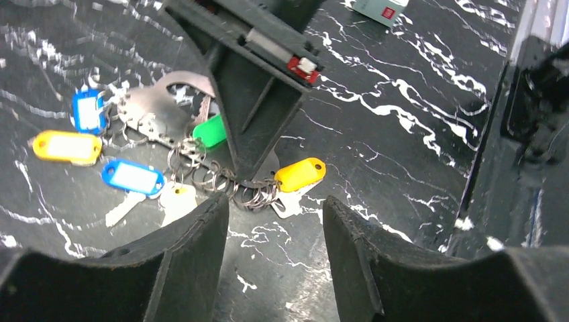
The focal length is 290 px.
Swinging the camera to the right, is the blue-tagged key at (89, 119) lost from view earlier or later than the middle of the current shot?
earlier
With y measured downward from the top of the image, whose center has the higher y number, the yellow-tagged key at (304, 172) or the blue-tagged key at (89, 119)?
the yellow-tagged key
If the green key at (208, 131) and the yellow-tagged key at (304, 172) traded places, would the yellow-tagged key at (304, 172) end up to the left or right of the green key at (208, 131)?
left
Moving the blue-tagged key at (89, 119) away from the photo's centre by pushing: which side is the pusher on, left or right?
right
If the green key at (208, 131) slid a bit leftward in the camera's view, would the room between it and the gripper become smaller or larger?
larger
